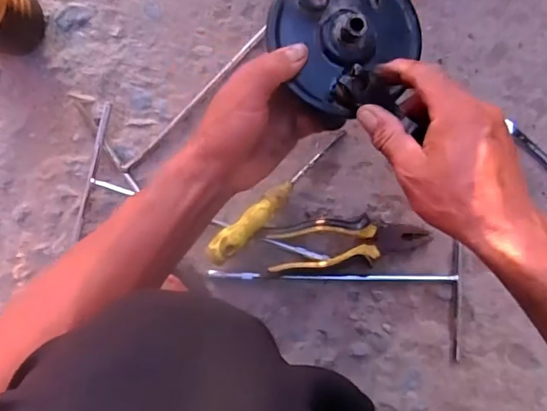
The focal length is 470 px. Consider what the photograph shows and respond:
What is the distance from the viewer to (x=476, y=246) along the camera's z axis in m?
0.30

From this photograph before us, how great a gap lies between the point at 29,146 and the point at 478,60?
1.718 ft

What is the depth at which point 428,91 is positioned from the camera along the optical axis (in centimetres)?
32.0

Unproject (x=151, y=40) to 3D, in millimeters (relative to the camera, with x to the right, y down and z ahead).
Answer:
(-139, -187, 531)

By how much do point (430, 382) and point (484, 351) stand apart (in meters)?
0.07

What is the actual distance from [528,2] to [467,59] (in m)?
0.10

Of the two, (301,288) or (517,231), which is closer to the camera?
(517,231)

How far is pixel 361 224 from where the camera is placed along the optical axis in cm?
52.2

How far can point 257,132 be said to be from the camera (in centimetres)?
37.3

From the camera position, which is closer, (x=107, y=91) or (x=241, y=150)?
(x=241, y=150)

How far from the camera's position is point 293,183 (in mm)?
530

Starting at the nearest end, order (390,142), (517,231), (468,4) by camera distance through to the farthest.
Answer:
(517,231)
(390,142)
(468,4)

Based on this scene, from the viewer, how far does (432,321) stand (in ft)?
1.83

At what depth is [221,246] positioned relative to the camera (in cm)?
50.7

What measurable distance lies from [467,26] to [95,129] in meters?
0.43

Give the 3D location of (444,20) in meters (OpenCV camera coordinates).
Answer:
(0.195, -0.210, 0.532)

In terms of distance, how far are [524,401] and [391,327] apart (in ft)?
0.56

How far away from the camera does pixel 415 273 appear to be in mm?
553

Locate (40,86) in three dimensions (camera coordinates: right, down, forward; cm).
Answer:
(-26.8, -13.7, 53.9)

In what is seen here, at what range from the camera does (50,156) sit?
545 millimetres

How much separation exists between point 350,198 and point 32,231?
14.85 inches

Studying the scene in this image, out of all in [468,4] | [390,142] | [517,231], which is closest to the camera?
[517,231]

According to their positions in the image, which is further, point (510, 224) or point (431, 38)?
point (431, 38)
